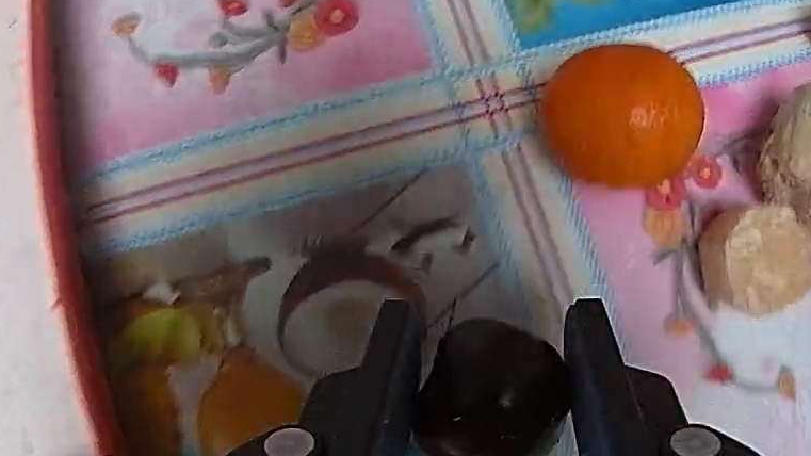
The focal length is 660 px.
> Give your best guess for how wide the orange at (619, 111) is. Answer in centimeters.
3.6
